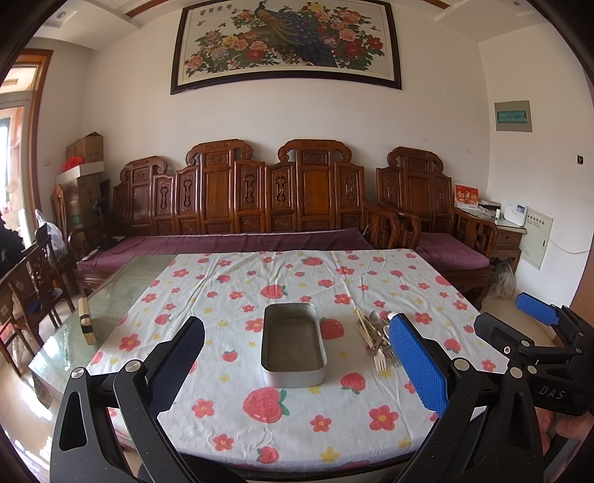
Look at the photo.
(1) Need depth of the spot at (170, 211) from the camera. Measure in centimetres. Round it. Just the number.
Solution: 155
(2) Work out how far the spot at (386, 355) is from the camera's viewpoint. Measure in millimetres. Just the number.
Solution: 429
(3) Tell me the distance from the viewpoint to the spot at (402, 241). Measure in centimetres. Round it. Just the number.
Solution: 120
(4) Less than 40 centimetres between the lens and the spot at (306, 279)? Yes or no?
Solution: no
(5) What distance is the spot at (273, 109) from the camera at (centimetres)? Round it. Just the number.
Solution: 141
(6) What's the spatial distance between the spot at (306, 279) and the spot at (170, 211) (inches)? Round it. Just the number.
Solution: 53
